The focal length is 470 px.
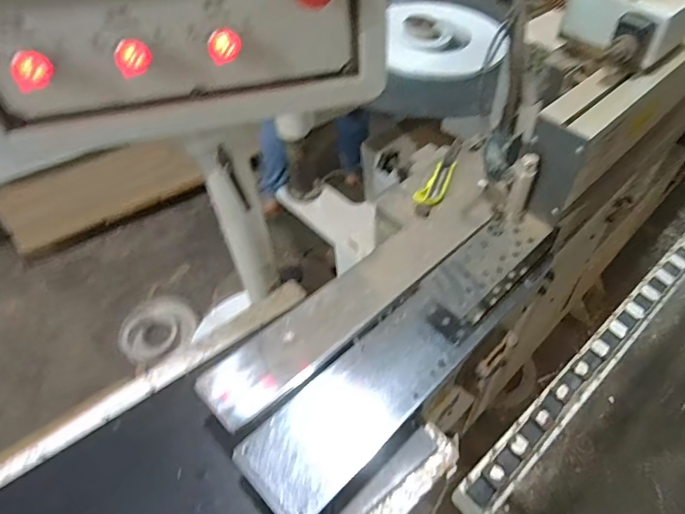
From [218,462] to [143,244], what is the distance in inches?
55.68

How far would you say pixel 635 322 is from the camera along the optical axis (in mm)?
661

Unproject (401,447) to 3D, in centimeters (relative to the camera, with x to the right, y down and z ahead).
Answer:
(8.5, 26.5, 65.2)

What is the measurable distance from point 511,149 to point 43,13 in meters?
0.589

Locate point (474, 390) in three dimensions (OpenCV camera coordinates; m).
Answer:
(0.229, 0.230, 0.782)

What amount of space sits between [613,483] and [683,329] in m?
0.553

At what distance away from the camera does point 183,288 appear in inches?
76.06

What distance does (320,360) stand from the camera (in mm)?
666

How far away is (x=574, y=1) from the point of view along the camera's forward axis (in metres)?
0.674

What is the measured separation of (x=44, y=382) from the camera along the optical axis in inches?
65.22

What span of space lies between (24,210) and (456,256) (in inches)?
65.04

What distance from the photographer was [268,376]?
0.645 metres

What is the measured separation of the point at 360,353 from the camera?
2.207ft

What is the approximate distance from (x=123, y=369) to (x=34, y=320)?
39.6cm

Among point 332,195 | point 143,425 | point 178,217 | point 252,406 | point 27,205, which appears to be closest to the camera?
point 252,406

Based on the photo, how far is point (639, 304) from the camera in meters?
0.674

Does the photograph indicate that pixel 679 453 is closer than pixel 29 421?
Yes

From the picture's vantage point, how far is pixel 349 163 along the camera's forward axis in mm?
2016

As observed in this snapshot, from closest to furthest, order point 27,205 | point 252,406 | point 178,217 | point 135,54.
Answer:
point 135,54 → point 252,406 → point 27,205 → point 178,217

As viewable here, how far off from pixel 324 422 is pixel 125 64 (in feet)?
1.505

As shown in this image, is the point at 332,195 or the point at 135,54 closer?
the point at 135,54

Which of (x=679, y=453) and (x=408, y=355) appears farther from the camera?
(x=679, y=453)

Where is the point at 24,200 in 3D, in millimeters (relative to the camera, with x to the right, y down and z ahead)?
(-1047, -190, 1767)
